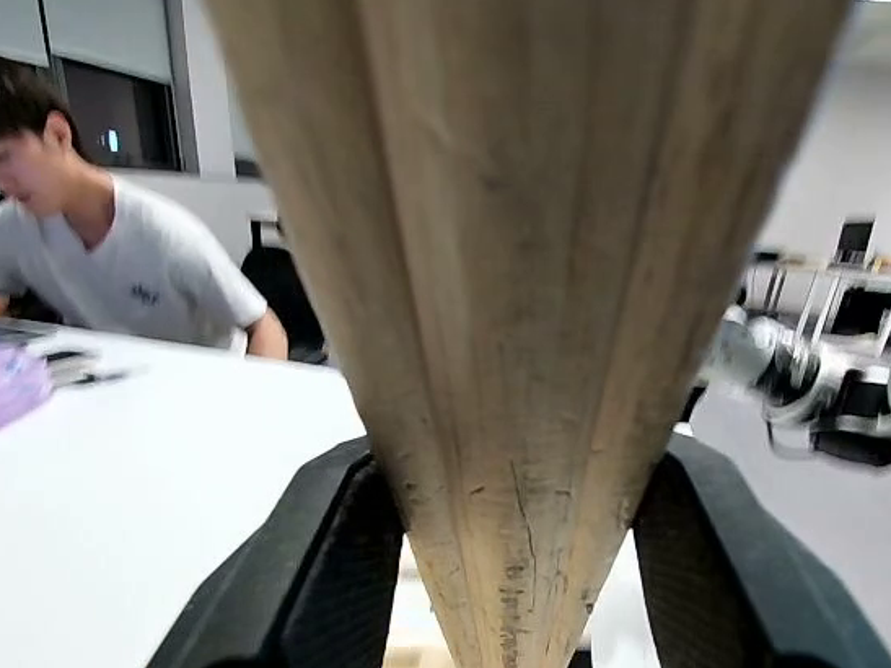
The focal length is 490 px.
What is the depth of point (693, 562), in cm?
6.4
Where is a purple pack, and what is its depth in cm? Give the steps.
Location: (7, 380)
Opposite edges: (8, 346), (8, 422)
Span in pixels = 422 - 346 = 76 px
Actual span ≈ 9.4 cm
Depth = focal length · actual span / span in pixels = 490 · 9.4 / 76 = 60.6 cm
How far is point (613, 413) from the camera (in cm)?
6.1
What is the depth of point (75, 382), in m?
0.684
